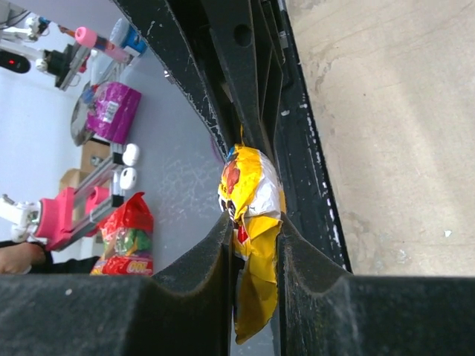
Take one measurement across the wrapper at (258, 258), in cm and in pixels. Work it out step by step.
True span: about 7.5 cm
Opposite edges: (245, 146), (266, 322)
Span in pixels = sqrt((266 - 245)^2 + (322 - 146)^2) = 177 px
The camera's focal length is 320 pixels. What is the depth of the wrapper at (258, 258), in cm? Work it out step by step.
Distance from the camera = focal length * true span / span in pixels = 320 * 7.5 / 177 = 13.6 cm
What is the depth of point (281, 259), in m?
0.113
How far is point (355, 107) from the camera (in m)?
0.360
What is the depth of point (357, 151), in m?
0.348
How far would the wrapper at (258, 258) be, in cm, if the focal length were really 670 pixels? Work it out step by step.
Distance from the camera = focal length * true span / span in pixels = 670 * 7.5 / 177 = 28.4 cm
